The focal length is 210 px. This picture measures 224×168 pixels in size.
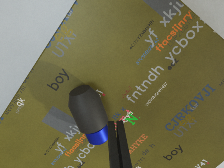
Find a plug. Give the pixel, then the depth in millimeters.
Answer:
(89, 114), 127 millimeters

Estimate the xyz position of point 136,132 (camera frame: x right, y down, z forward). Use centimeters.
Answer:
(1.8, 3.6, 15.9)

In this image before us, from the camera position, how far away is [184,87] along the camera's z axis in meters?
0.145

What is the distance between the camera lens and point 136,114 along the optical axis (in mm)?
152

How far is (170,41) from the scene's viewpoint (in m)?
0.131

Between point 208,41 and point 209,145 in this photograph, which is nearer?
point 208,41

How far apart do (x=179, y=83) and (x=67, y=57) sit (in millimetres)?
76

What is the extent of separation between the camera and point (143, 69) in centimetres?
13.8

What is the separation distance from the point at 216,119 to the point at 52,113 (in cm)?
11.9

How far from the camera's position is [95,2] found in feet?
0.395

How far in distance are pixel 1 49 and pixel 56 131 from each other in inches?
3.87

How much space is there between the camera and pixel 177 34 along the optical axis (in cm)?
13.0

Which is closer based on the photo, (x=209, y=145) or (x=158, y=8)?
(x=158, y=8)

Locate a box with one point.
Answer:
(137,84)

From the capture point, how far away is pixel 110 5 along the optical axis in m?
0.121

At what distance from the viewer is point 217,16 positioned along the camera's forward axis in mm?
190

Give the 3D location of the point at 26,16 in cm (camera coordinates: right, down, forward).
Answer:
(-7.4, -5.9, 18.2)

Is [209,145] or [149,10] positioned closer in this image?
[149,10]

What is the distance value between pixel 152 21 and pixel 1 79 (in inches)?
6.19
